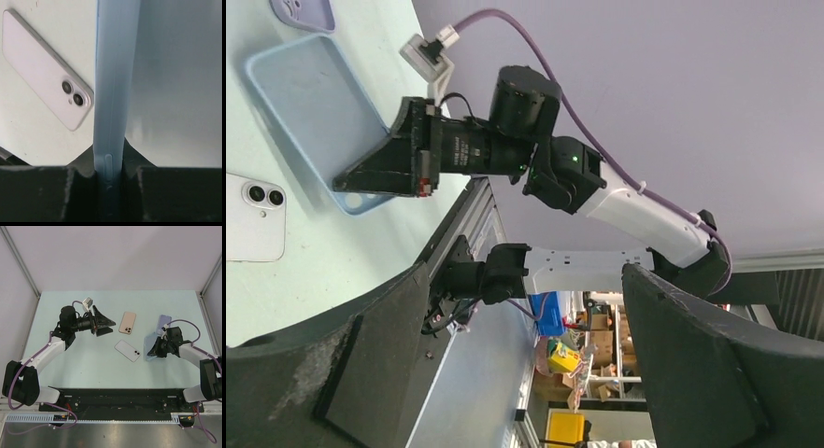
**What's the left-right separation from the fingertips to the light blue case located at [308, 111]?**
Left 8.5 in.

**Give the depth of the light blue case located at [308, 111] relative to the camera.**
14.2 in.

